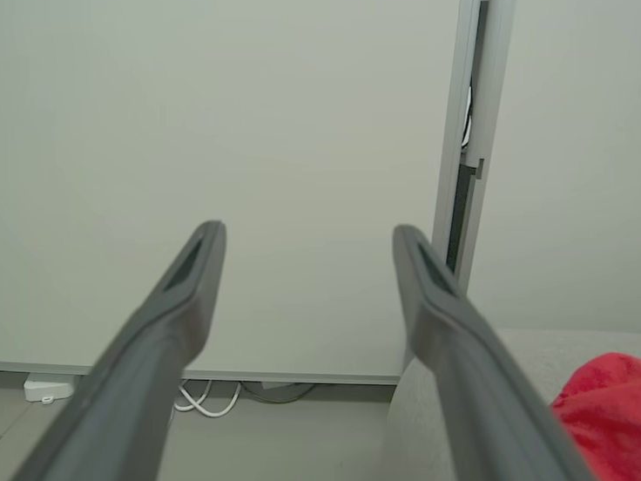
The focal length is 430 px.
camera-to-spot at 489,67 distance: 0.625 metres.
camera depth of the spot at 166,37: 0.609 metres.
additional distance the spot at 94,98 beyond the spot at 601,345: 0.174 metres.
range to the spot at 559,209: 0.703 metres.
distance the spot at 559,209 to the spot at 103,266: 0.781 metres.
3D dist the spot at 601,345 to the spot at 94,98: 0.753 metres.
depth of the spot at 431,274: 0.090 metres.
